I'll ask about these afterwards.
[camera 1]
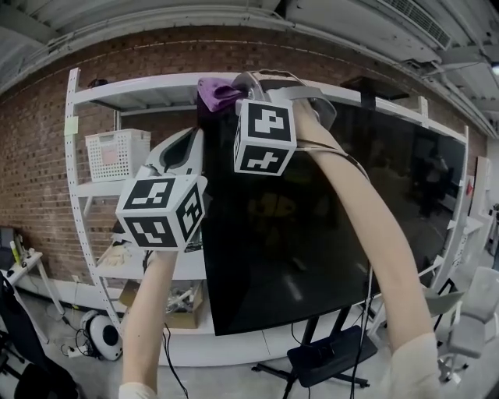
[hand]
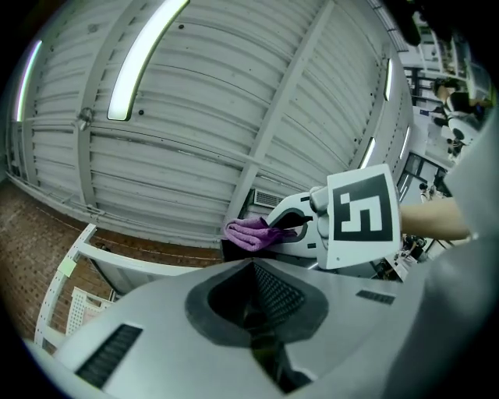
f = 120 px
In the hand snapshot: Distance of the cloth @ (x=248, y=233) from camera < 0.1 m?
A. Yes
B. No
B
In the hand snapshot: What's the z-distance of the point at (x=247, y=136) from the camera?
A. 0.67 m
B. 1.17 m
B
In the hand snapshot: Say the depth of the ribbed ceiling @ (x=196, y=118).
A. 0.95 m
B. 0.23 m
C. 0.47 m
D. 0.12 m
A
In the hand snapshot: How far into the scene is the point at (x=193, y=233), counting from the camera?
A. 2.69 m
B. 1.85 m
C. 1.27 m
C
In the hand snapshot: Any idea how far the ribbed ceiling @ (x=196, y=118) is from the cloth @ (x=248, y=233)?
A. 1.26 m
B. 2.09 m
A
